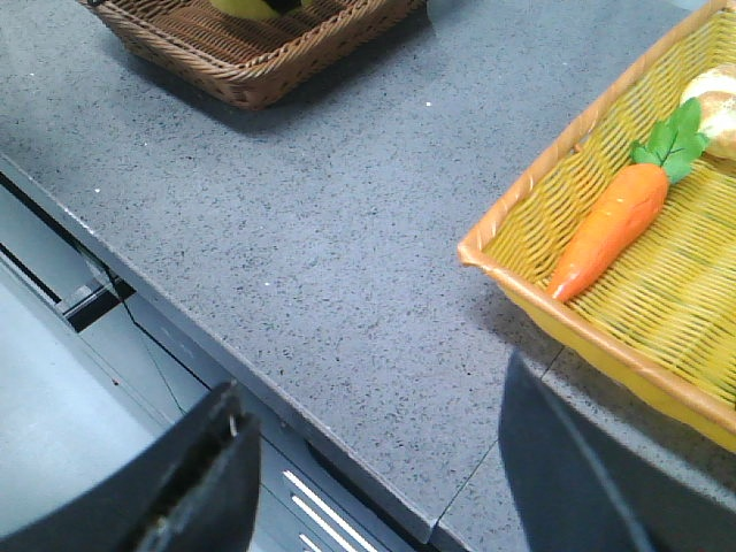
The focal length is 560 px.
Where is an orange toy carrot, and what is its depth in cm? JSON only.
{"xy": [633, 200], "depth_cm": 38.3}
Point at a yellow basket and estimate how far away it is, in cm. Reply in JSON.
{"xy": [652, 324], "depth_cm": 36.2}
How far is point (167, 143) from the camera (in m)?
0.473
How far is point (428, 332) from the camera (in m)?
0.363
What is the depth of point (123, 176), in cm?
44.7
